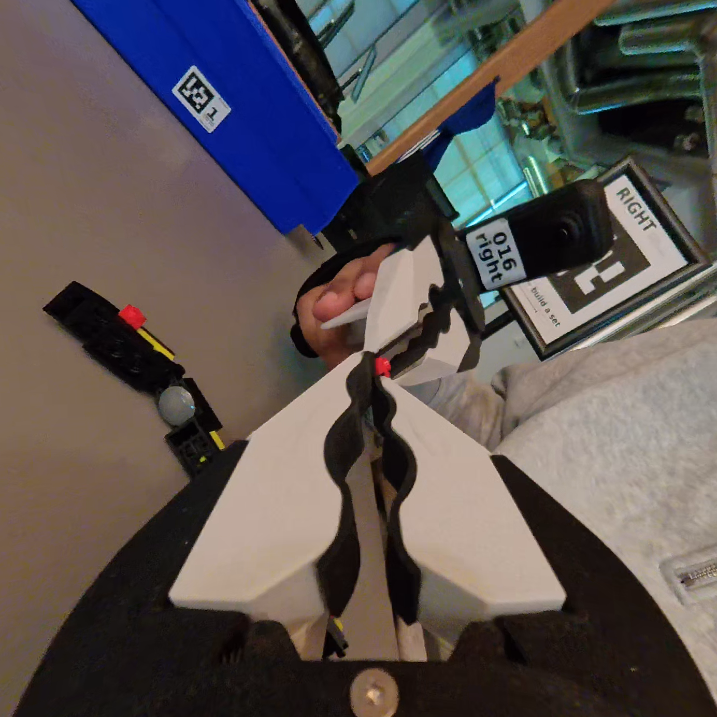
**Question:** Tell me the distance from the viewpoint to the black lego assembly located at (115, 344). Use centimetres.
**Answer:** about 16 centimetres

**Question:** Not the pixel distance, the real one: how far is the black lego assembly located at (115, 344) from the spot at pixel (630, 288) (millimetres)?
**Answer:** about 830 millimetres

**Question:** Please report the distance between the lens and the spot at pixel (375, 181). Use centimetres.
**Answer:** about 254 centimetres

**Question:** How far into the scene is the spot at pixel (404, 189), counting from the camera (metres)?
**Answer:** about 2.51 metres

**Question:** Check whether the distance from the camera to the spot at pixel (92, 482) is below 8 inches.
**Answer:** yes

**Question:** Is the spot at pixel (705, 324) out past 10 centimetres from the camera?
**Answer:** yes

